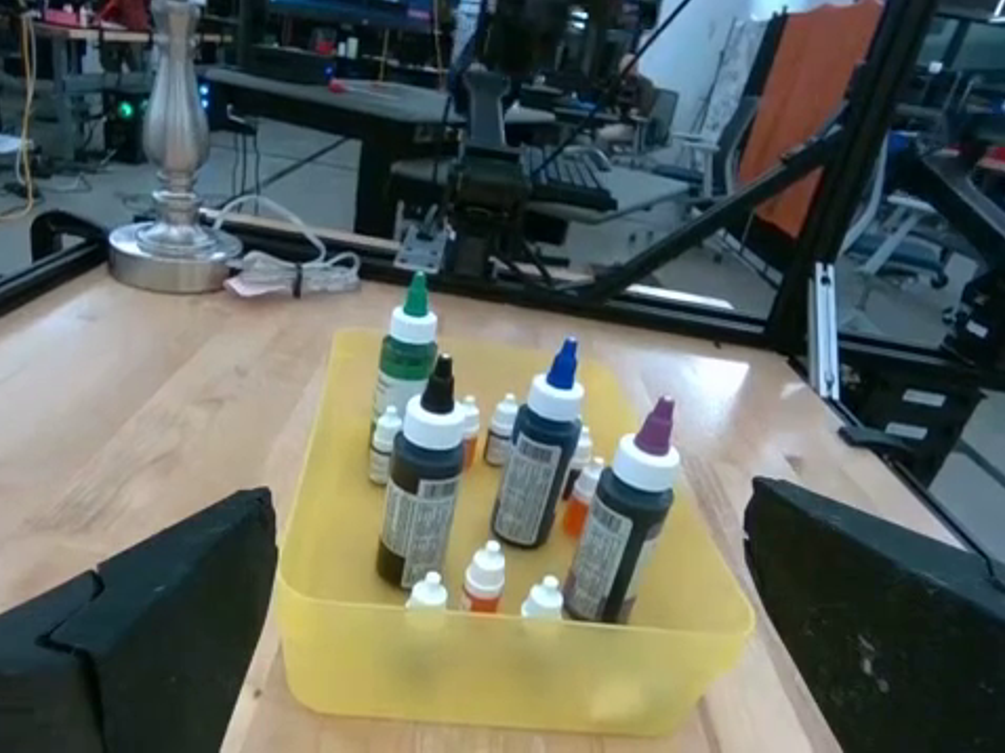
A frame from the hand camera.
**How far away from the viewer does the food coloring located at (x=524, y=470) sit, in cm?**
35.7 centimetres

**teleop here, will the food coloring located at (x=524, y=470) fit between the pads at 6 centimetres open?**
yes

